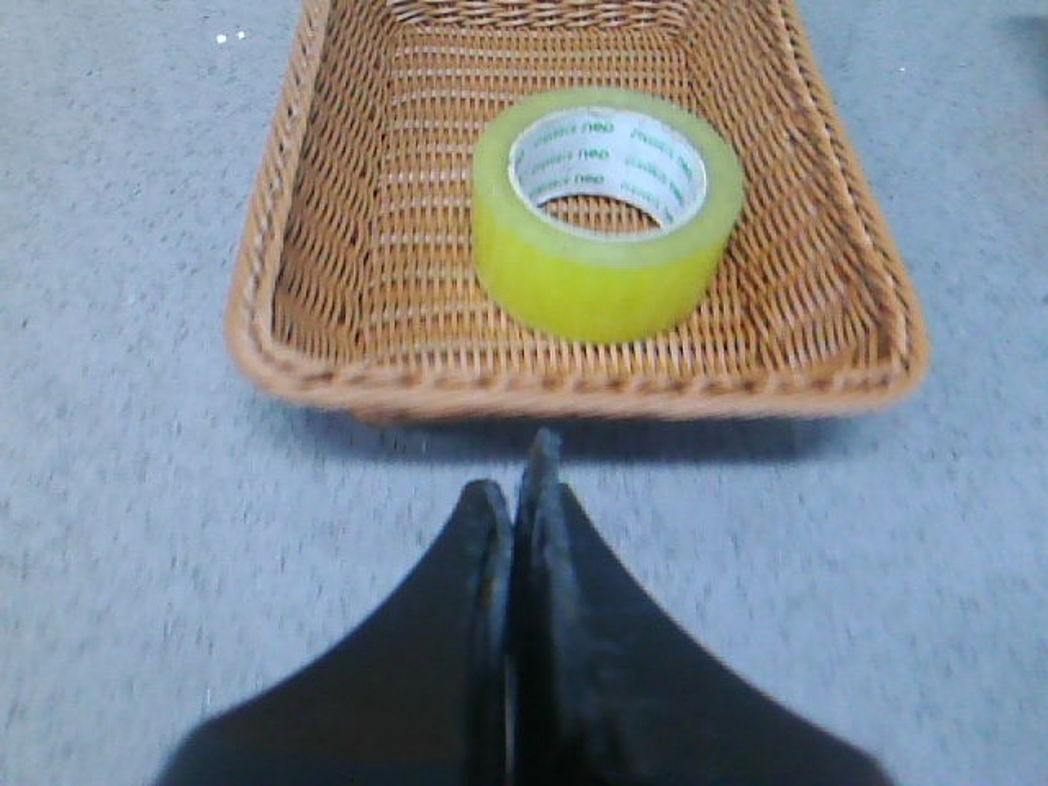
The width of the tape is 10.3 cm.
